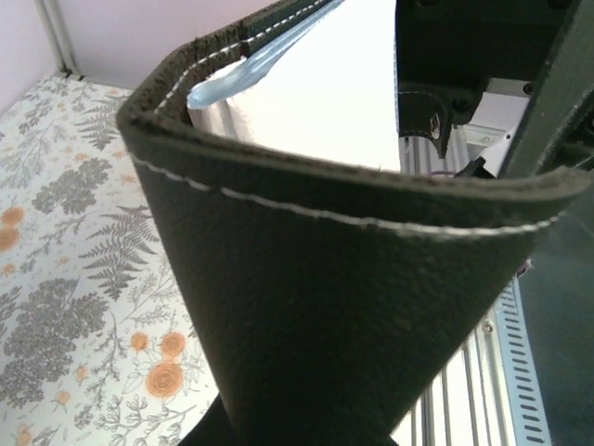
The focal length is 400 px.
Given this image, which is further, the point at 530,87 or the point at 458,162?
the point at 458,162

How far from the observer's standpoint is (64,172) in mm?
612

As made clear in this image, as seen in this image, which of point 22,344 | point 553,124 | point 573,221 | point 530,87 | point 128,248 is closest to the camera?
point 553,124

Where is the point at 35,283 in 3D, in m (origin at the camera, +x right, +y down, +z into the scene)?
(-0.331, 0.077, 0.491)

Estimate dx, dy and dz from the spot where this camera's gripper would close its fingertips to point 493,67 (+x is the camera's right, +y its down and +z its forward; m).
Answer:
(0.077, -0.094, 0.061)

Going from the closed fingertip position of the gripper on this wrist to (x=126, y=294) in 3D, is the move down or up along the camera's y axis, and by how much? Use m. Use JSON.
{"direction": "down", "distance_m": 0.055}

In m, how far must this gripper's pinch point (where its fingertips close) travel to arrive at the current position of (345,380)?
0.048

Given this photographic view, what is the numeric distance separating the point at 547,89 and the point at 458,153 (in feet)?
2.239

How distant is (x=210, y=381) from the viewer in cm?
44.5

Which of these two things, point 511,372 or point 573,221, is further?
point 573,221

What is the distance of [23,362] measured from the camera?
43.2 centimetres

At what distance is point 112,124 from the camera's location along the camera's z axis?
2.278 ft

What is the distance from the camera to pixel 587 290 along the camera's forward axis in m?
0.580

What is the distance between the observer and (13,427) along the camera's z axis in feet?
1.285

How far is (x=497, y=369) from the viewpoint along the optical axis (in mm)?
490

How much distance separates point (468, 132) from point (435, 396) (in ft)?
1.715

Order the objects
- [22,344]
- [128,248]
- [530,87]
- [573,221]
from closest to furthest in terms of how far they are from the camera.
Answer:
[530,87], [22,344], [128,248], [573,221]

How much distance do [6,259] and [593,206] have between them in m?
0.902

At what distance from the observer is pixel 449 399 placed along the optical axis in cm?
46.3

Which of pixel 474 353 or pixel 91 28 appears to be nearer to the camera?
pixel 474 353

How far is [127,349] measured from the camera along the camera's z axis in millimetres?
455

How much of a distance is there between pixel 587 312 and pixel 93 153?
0.771 metres

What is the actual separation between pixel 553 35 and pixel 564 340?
1.676 feet

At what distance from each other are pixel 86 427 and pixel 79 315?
131 millimetres

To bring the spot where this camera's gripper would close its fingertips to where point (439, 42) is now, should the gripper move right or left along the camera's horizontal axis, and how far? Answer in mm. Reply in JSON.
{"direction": "right", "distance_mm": 56}

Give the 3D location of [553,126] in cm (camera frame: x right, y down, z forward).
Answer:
(6.4, -2.4, 10.2)

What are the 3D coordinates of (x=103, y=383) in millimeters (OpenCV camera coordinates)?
(-212, 175, 429)
